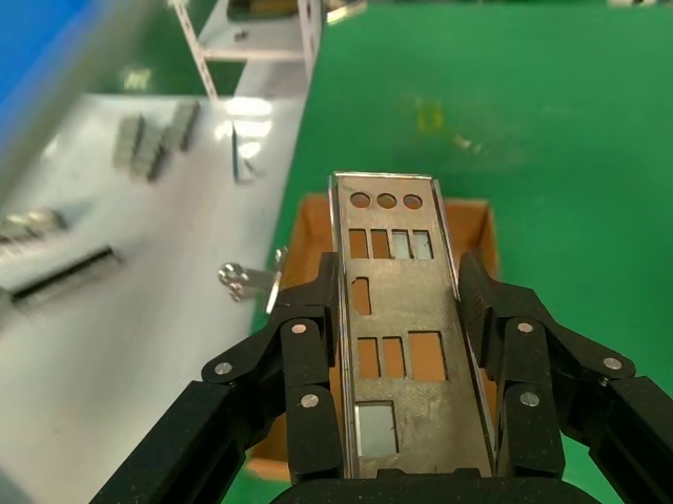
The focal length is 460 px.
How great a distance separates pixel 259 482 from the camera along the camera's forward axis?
1.195ft

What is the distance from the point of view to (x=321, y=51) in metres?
0.693

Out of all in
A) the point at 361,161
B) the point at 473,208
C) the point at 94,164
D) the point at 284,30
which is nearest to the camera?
the point at 473,208

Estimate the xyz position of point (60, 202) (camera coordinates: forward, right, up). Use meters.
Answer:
(0.722, -0.417, 0.076)

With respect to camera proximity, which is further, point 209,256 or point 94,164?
point 94,164

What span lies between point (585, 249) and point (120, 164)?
67.8 cm

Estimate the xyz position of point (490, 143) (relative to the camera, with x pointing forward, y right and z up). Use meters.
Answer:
(0.560, 0.193, 0.136)

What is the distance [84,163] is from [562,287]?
2.410 feet

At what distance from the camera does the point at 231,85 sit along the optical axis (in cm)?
167.4

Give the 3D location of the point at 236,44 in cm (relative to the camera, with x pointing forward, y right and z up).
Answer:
(149.4, -31.9, 66.6)

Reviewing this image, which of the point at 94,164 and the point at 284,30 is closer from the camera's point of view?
the point at 94,164

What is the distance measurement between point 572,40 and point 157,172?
0.671 m

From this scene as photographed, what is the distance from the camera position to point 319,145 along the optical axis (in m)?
0.578

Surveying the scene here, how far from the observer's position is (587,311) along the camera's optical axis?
0.421 m

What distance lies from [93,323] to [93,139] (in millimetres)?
364

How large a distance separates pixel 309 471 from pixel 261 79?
174.1 centimetres

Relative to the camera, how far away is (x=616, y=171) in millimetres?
516

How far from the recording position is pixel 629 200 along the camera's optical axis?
0.492 metres

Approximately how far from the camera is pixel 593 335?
40.6cm

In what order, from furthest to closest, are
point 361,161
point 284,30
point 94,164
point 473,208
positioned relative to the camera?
point 284,30, point 94,164, point 361,161, point 473,208

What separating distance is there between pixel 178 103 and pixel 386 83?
1.278ft

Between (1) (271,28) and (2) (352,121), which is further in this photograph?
(1) (271,28)

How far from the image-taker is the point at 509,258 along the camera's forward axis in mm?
463
